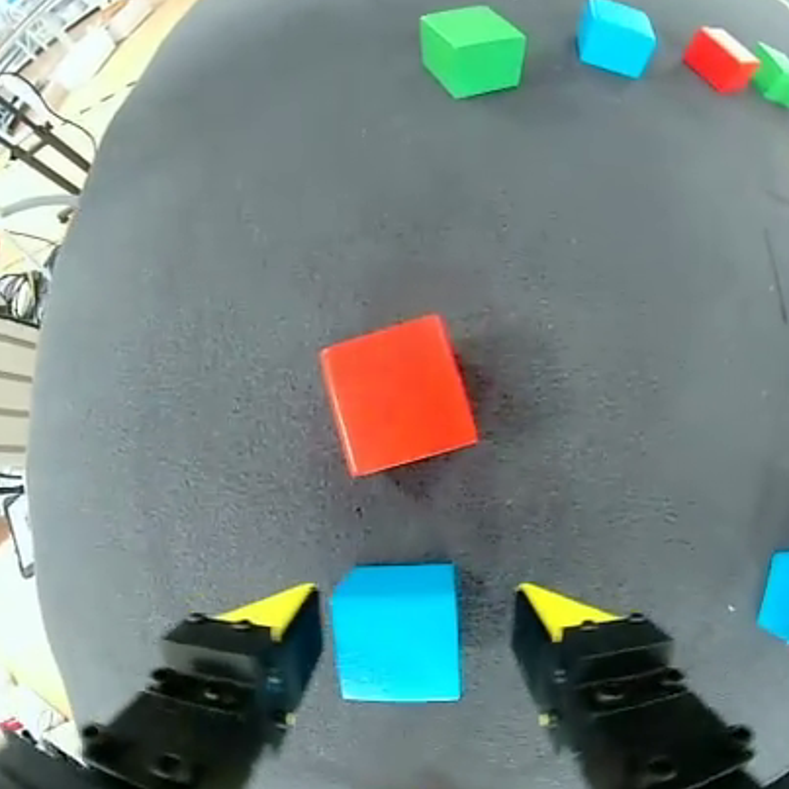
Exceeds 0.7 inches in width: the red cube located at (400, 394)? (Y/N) Y.
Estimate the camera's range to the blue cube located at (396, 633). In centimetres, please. The blue cube located at (396, 633) sits 8.4 centimetres from the camera.
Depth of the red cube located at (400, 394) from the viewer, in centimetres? Relative to the camera, the red cube located at (400, 394) sits at a depth of 8.6 centimetres.
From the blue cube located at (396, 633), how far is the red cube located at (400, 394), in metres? The estimated distance from the red cube located at (400, 394) to the blue cube located at (396, 633) is 0.052 metres.
